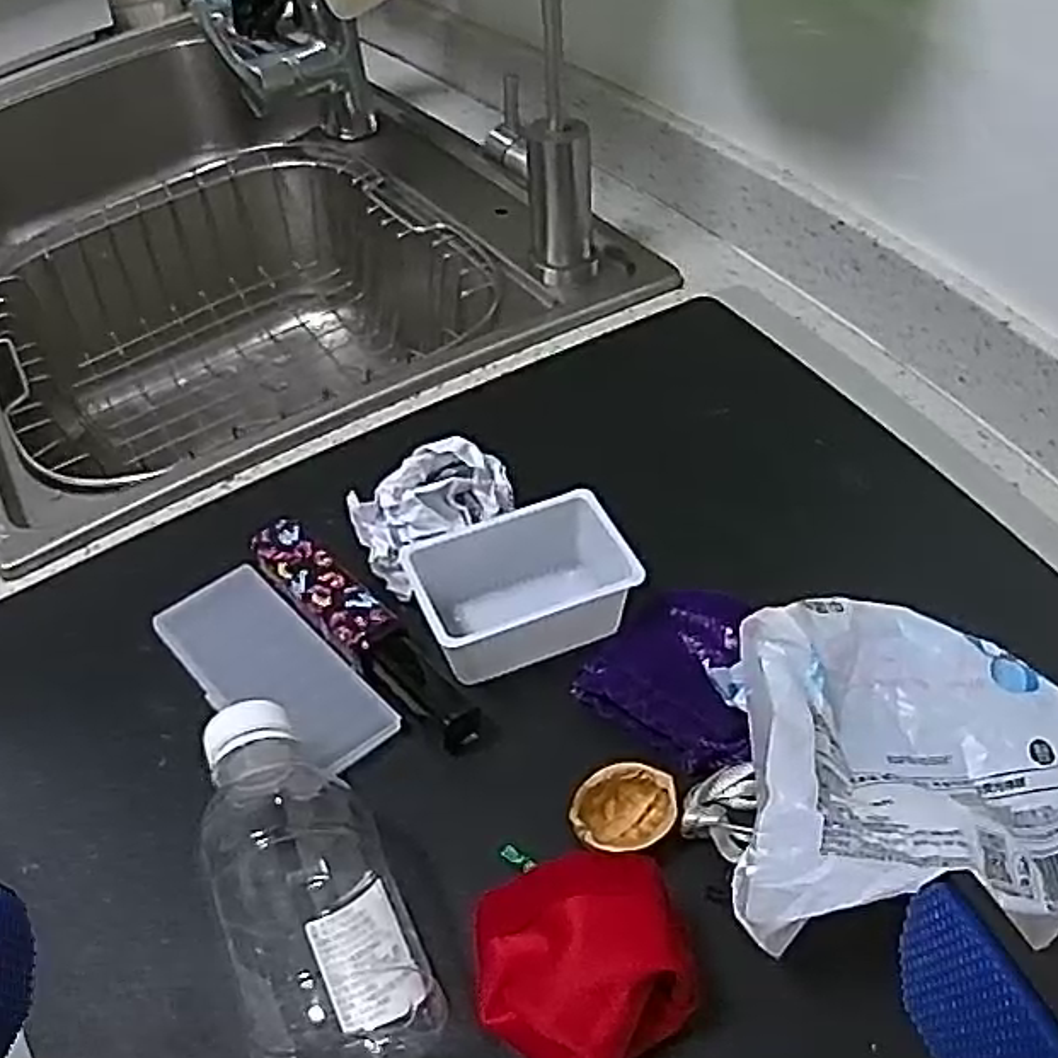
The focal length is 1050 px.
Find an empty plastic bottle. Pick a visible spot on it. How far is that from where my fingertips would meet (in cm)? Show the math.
Where the fingertips would meet: pixel (478, 890), depth ≈ 12.9 cm
Empty plastic bottle: pixel (317, 912), depth ≈ 31.4 cm
Ahead = object depth − fingertip depth = 31.4 − 12.9 = 18.5 cm
Right of the fingertips ≈ -4.8 cm
Down from the fingertips ≈ 6.0 cm
Straight-line distance = √(ahead² + right² + down²) = √(18.5² + (-4.8)² + 6.0²) = 20.0 cm
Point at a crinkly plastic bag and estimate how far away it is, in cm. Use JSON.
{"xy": [905, 776], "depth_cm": 30.4}
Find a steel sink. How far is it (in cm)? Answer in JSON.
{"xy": [275, 264], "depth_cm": 77.1}
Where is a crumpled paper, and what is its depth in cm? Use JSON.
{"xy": [437, 489], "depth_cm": 40.0}
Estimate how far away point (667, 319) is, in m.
0.539
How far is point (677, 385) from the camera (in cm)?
50.2
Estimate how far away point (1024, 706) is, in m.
0.325
